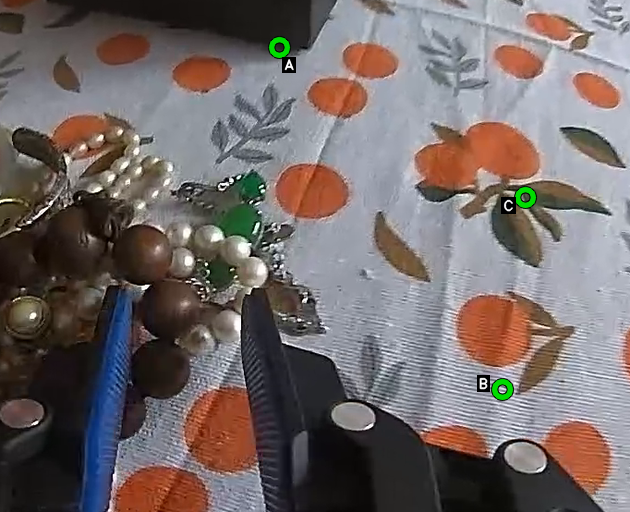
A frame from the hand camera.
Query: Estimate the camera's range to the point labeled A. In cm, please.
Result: Estimated at 20.4 centimeters.
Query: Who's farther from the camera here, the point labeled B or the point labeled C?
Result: The point labeled C lies farther out.
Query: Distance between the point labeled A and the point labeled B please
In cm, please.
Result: It's about 14.4 centimeters.
